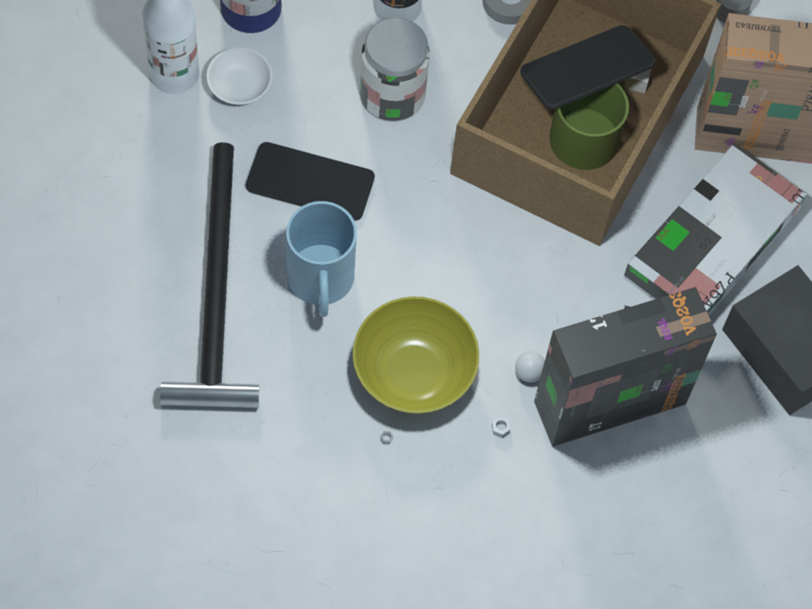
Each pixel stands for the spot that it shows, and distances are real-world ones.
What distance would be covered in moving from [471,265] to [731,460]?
14.87 inches

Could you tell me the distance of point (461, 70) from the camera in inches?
102.04

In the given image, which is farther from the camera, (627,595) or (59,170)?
(59,170)

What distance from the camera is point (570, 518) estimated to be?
2355 mm

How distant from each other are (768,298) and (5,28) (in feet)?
3.21

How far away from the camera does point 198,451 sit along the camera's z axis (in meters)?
2.37

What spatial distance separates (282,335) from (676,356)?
18.36 inches

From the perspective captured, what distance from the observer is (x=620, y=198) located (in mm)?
2464

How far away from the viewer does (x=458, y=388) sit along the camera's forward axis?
7.830 ft

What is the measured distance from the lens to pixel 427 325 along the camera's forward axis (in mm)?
2429

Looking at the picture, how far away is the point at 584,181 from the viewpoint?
2399mm

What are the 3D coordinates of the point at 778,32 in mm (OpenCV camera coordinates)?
(420, -308, 2384)

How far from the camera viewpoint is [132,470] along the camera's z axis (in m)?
2.36

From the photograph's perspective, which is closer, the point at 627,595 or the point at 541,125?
the point at 627,595

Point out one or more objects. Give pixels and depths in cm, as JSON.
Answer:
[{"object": "box", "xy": [623, 365], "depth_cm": 222.7}, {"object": "jar", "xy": [394, 69], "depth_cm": 245.3}]

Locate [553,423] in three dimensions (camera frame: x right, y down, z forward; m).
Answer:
(0.164, 0.132, 2.347)

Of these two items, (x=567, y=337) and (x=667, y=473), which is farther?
(x=667, y=473)

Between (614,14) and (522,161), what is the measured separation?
30.8 cm
